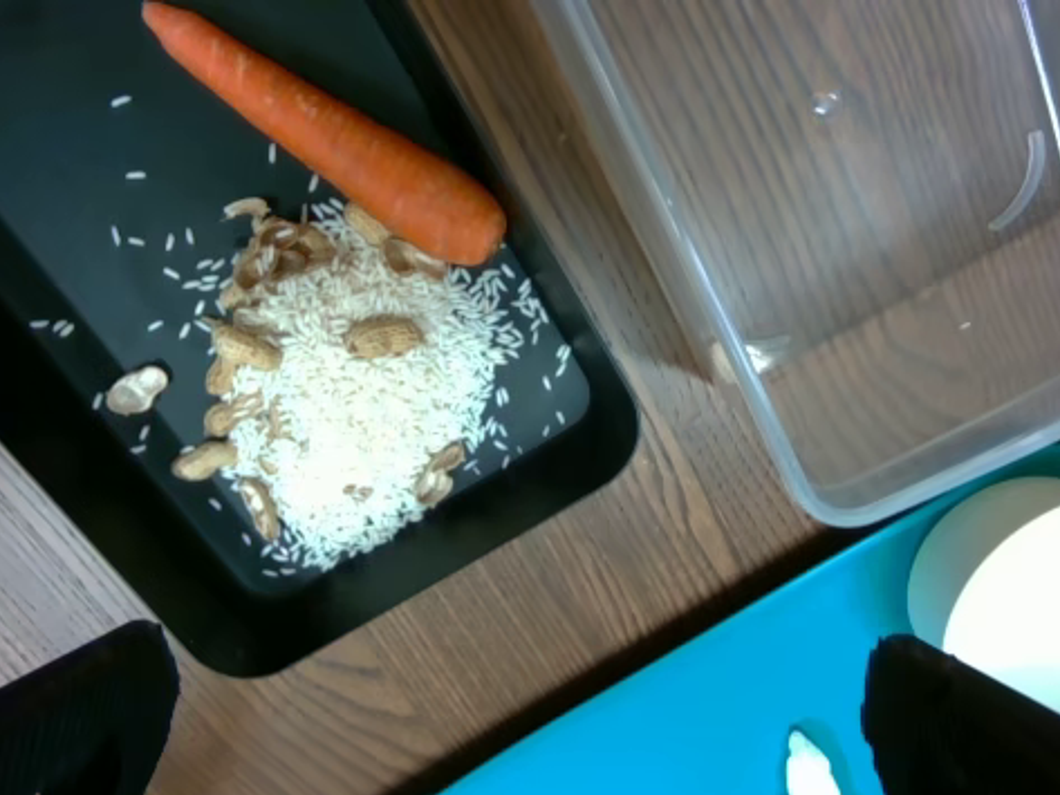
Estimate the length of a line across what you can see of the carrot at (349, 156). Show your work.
Physical span ≈ 12.5 cm
Edge pixels: (161, 45), (499, 244)
Apparent span = sqrt((499 - 161)^2 + (244 - 45)^2) = 392 px
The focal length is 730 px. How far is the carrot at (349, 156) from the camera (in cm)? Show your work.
Depth = focal length * physical span / apparent span = 730 * 12.5 / 392 = 23.3 cm
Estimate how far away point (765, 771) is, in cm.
35.7
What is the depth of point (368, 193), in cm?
23.8
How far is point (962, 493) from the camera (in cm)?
31.5
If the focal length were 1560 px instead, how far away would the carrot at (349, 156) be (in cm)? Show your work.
Depth = focal length * physical span / apparent span = 1560 * 12.5 / 392 = 49.7 cm
